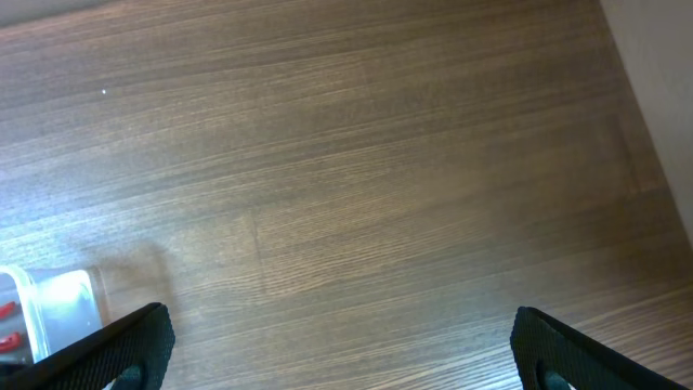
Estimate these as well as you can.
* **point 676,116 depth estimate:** 0.40 metres
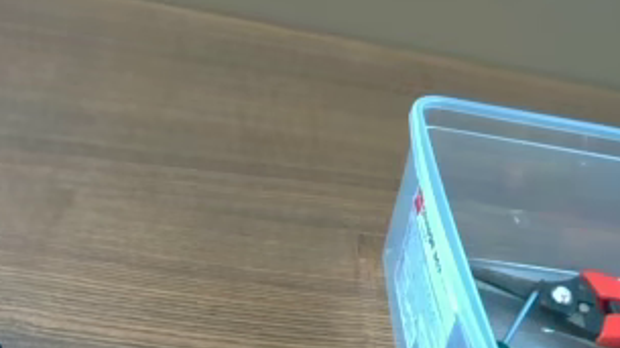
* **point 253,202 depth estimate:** 0.39 metres
